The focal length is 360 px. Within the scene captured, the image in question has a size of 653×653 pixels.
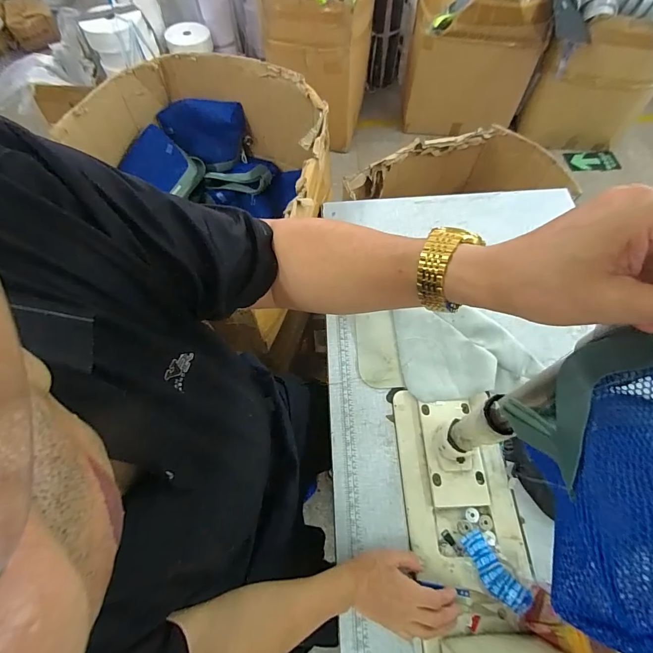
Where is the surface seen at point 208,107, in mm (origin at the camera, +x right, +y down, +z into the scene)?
(-320, -594, 976)

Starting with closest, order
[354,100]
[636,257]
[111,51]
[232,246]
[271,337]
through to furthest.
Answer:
[636,257] → [232,246] → [271,337] → [111,51] → [354,100]

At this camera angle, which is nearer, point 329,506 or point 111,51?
point 329,506

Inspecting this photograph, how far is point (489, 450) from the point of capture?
0.620 meters

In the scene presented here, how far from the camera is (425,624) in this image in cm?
48.3

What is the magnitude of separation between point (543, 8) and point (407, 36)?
2.696 feet

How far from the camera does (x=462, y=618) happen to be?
510mm

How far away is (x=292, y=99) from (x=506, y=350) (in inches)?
31.69

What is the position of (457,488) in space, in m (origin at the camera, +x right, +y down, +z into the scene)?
(0.212, 0.262, 0.582)

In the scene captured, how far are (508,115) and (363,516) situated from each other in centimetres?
237.2

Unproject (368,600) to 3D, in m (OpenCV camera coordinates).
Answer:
(0.057, 0.372, 0.488)

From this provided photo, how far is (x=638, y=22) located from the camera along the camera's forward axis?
1.561m

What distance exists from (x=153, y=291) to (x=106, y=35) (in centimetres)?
184.7

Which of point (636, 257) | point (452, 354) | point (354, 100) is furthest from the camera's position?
point (354, 100)

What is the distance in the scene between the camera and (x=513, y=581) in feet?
1.693

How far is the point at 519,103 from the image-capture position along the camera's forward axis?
6.669ft

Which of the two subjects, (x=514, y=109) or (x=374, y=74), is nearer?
(x=514, y=109)

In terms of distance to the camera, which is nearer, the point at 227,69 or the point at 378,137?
the point at 227,69

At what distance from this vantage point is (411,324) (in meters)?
0.725

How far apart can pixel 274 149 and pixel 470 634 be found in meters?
1.176

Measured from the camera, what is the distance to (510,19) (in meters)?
1.638

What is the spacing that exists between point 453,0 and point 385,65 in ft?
2.289

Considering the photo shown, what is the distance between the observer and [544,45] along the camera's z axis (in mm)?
1725
